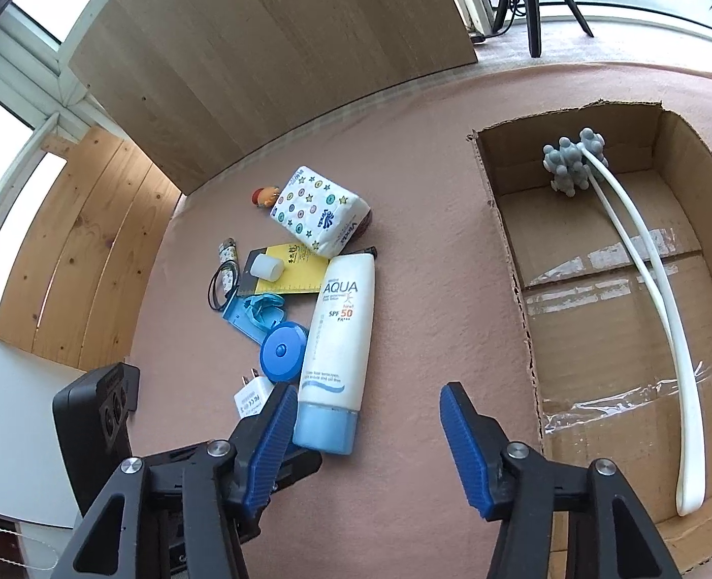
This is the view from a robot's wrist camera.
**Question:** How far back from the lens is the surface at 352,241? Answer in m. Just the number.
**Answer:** 0.27

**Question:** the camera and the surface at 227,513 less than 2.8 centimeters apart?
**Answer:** No.

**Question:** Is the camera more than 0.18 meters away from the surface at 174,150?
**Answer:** Yes.

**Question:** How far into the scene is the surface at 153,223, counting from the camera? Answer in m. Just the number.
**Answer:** 0.50

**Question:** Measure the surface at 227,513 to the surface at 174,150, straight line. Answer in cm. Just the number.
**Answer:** 57

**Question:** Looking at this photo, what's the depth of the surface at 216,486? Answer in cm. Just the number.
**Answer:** 6

